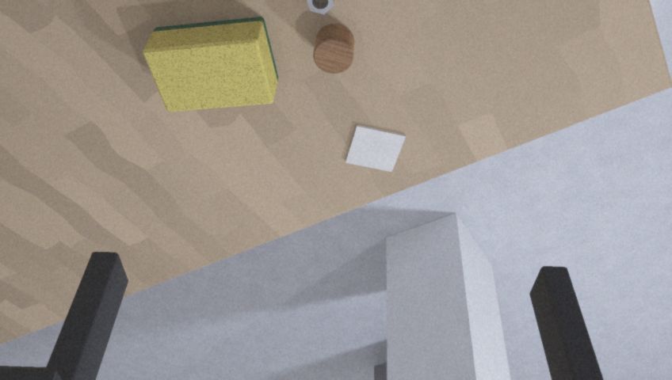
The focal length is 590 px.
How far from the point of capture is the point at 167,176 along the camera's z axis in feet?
1.981

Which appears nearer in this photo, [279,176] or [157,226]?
[279,176]

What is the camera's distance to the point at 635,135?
161.7cm

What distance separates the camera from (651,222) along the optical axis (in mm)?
1855

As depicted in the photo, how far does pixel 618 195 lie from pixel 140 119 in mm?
1612

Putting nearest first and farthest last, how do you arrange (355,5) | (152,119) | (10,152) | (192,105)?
(355,5) < (192,105) < (152,119) < (10,152)

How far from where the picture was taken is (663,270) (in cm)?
201.6

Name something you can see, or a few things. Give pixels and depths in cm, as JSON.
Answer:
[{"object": "cylinder", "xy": [334, 48], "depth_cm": 45.9}, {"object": "sponge", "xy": [212, 64], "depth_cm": 46.1}, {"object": "tile", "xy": [375, 148], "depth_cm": 55.8}]

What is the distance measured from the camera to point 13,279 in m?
0.752

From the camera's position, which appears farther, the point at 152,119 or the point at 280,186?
the point at 280,186

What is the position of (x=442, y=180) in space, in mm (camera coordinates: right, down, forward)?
(324, -30, 1776)

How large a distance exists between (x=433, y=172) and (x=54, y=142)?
0.377 m

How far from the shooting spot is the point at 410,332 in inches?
65.71

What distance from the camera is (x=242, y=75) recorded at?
46.7 cm

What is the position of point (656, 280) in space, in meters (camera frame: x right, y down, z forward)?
(1.127, 0.319, 2.058)

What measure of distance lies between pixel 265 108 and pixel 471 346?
118.6cm

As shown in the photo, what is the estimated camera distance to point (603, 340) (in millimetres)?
2342

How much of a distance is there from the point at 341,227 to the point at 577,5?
153.9cm
